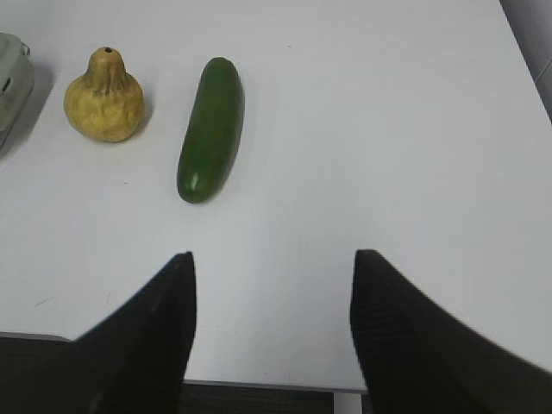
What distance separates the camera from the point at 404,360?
8.1 cm

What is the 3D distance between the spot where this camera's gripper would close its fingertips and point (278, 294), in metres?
0.233

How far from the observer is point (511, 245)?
14.74 inches

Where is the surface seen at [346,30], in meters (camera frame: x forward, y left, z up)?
(0.544, -0.087, 0.206)

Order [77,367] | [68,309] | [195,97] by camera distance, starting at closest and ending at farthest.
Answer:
[77,367] < [68,309] < [195,97]

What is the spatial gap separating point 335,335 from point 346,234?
9.1 cm

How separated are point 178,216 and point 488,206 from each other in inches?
11.30

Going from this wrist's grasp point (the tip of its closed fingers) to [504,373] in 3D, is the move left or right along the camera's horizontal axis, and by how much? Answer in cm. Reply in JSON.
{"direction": "right", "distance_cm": 3.6}

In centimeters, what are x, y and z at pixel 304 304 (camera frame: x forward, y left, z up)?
(34.3, -2.2, -9.1)

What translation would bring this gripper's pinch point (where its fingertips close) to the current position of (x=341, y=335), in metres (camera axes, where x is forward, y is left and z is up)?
(0.209, -0.050, -0.087)

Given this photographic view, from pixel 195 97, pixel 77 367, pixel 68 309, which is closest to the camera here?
pixel 77 367

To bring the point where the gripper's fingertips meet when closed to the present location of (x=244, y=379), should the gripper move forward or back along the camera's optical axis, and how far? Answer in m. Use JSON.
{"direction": "forward", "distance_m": 0.191}

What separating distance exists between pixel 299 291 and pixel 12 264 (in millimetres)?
241

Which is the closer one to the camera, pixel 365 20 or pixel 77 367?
pixel 77 367

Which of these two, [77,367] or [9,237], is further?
[9,237]

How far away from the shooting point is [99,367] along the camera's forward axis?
0.067 metres

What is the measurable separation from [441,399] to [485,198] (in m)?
0.378

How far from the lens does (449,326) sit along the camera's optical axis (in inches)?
3.20

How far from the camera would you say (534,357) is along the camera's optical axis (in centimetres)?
32.3

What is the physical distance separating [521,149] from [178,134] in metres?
0.352

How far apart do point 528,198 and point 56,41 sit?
553 millimetres

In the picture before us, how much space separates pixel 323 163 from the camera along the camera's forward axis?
42.4 cm

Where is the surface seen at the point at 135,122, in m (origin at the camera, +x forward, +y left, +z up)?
(0.418, 0.140, 0.067)

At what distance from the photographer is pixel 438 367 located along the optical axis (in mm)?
67

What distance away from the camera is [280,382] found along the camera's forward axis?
311 millimetres

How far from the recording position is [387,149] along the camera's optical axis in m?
0.434

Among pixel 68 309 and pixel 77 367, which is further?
pixel 68 309
